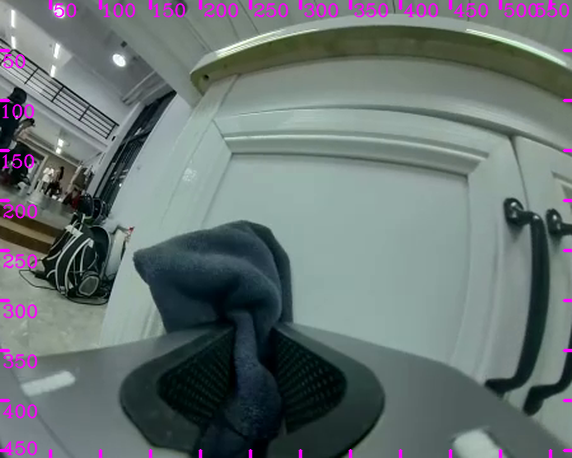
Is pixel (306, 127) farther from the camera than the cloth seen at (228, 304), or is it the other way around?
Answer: Pixel (306, 127) sits farther back.
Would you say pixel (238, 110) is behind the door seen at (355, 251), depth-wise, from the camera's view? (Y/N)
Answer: Y
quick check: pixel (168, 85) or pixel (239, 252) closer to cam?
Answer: Looks like pixel (239, 252).
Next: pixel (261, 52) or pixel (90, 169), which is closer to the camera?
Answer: Pixel (261, 52) is closest.
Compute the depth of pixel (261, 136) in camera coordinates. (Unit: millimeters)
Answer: The depth is 156 mm.
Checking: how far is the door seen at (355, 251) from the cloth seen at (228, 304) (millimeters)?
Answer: About 77 mm apart.
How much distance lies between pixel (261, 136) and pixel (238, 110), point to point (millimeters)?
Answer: Roughly 61 mm in a straight line.
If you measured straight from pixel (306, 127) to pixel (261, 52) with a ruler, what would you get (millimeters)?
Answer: 140 mm
